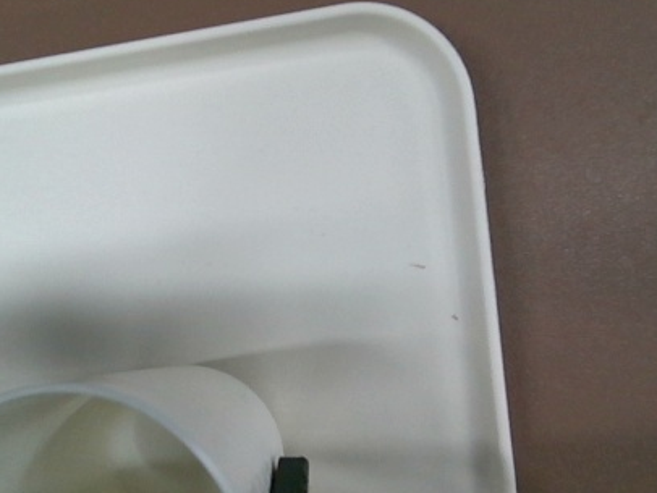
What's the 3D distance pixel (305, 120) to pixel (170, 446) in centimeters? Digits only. 11.2
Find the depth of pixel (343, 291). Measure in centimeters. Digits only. 19.1
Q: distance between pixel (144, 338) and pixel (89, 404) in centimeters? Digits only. 2.7
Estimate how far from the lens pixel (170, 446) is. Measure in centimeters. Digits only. 19.7
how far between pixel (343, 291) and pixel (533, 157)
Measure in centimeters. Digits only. 6.9
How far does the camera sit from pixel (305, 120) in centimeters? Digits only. 19.5
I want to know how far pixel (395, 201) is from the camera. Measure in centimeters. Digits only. 19.0
